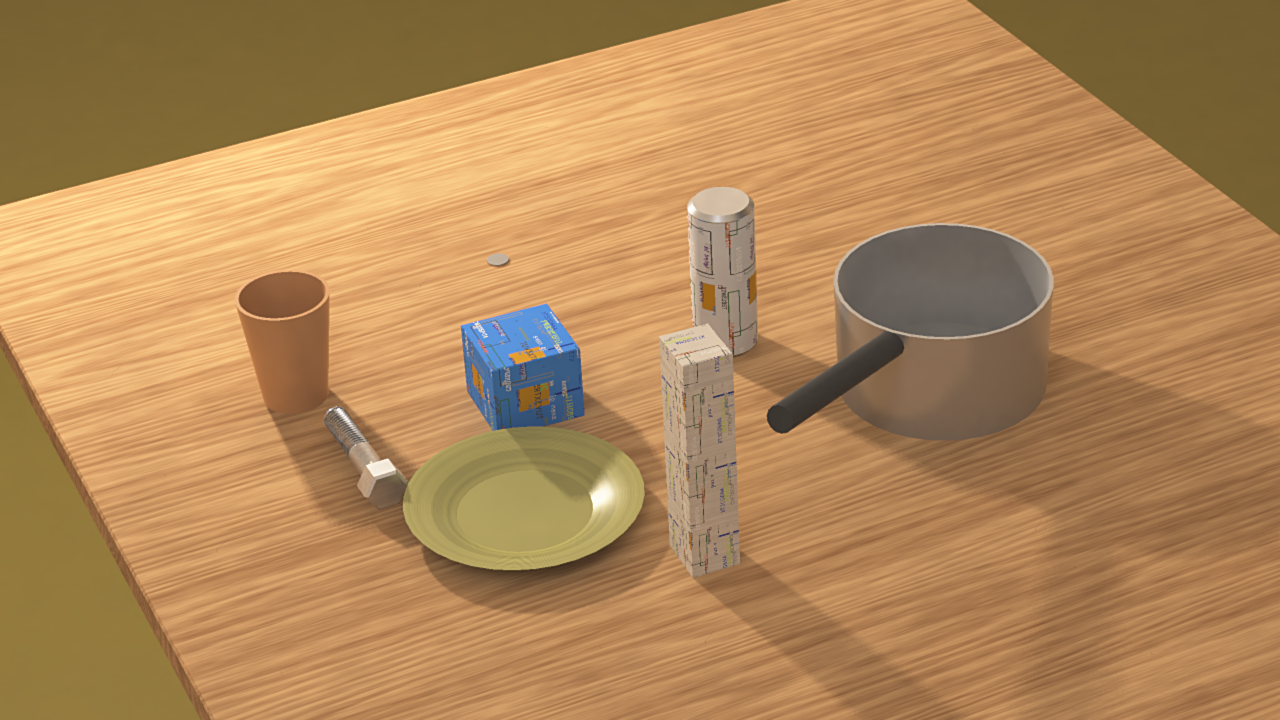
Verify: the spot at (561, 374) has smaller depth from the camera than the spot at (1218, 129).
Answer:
Yes.
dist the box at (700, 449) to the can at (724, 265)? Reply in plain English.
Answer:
Around 0.28 metres, point to point.
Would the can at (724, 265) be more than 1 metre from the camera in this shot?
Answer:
Yes.
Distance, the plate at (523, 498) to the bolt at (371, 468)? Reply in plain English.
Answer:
About 0.12 metres apart.
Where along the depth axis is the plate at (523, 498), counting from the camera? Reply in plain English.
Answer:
It's 2.17 metres away.
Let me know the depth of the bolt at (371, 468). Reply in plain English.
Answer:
Looks like 2.17 metres.
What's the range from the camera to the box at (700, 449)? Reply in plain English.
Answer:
Its depth is about 2.03 metres.
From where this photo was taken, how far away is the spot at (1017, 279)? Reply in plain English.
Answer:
2.29 metres.
